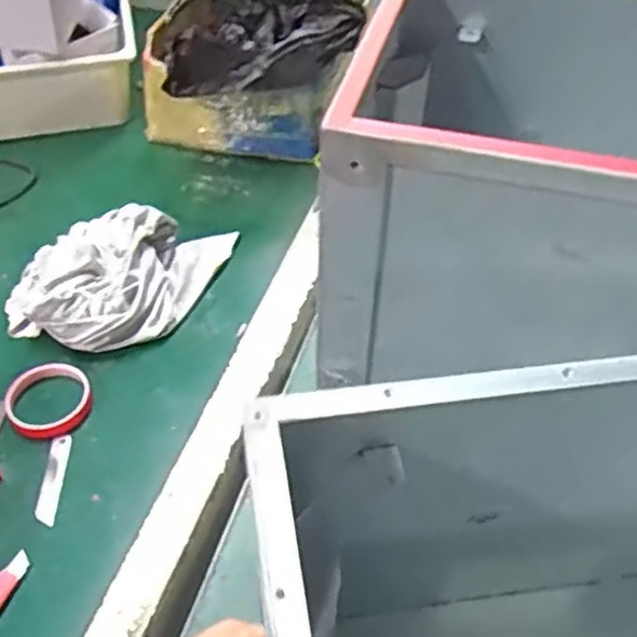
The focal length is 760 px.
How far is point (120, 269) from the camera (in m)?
0.817
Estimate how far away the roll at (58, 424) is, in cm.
77.1
